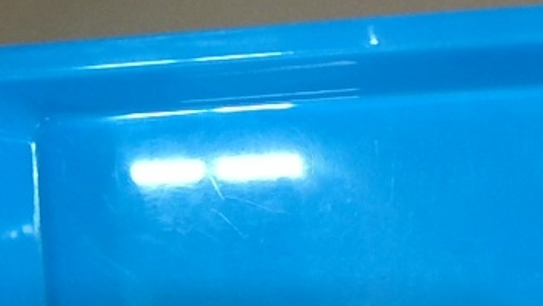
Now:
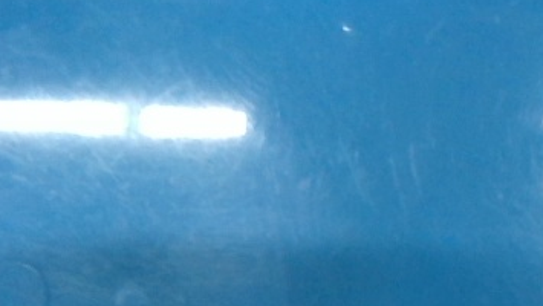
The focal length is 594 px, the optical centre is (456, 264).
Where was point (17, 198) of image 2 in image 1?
[272, 288]
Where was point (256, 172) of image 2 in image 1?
[401, 268]
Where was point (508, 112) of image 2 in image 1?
[539, 228]
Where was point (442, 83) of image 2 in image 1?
[502, 214]
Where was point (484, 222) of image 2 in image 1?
[529, 289]
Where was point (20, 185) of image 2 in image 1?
[273, 282]
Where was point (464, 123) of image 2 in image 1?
[515, 235]
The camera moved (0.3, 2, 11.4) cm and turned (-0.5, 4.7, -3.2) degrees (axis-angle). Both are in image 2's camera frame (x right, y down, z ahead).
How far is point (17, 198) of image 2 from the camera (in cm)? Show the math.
In image 1: (272, 288)
Lens distortion: too large to triangulate
Depth by eye: about 14.4 cm
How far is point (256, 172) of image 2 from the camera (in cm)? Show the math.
In image 1: (401, 268)
Lens distortion: small
Without the rotation = (401, 268) rotated by (0.5, -4.7, 3.2) degrees = (351, 258)
Disparity in x = 351 - 256 = 95 px
Pixels from centre = 351 - 456 = -105 px
Depth = (focal length * move right - pixels from centre * move ahead) / disparity = (594 * 0.3 - (-105) * 11.4) / 95 = (178.2 - (-1197)) / 95 = 1375.2 / 95 = 14.5 cm
